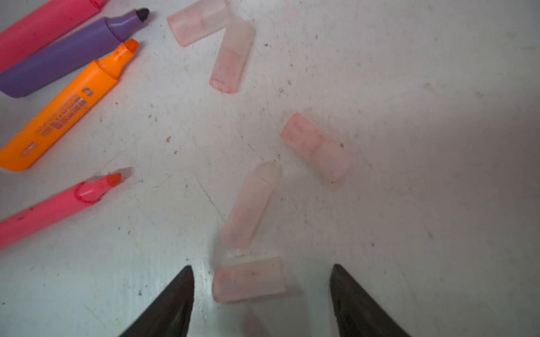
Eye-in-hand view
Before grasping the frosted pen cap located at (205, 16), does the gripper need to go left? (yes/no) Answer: Yes.
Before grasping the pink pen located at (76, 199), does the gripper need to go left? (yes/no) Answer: Yes.
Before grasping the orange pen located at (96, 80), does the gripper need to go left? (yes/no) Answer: Yes.
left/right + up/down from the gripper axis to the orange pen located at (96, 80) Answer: 10.0 centimeters left, 8.1 centimeters up.
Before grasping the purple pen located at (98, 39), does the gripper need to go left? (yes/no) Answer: Yes.
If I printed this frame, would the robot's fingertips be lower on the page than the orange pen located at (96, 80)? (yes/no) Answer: Yes.
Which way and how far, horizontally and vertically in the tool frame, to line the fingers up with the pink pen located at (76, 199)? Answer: 10.6 centimeters left, 2.2 centimeters up.
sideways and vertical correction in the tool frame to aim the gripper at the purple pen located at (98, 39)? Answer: 10.1 centimeters left, 10.3 centimeters up.
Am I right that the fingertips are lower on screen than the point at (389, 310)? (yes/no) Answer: No.
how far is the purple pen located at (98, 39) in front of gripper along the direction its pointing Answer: Approx. 8.3 centimeters.
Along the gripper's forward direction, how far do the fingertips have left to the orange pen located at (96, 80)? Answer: Approx. 6.8 centimeters.
